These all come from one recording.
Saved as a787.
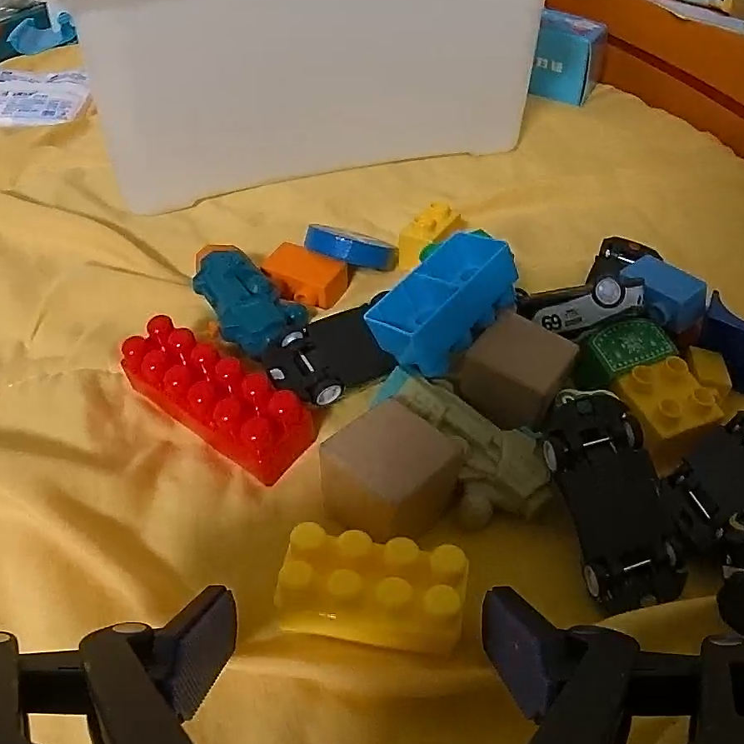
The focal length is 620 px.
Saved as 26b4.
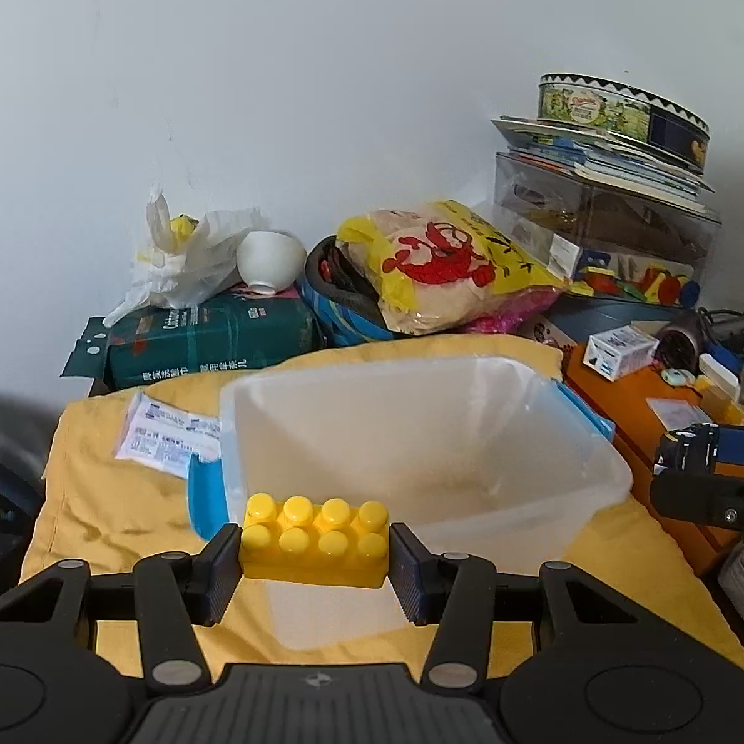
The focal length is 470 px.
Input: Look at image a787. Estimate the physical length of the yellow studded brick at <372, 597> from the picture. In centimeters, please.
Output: 4.8 cm.
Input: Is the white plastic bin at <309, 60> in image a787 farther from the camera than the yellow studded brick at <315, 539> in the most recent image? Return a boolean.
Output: True
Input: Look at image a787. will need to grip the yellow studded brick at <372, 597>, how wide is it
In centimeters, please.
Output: 2.7 cm.
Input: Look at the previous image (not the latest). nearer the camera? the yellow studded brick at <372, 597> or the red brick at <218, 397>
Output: The yellow studded brick.
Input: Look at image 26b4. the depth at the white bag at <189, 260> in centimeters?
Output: 54.1 cm.
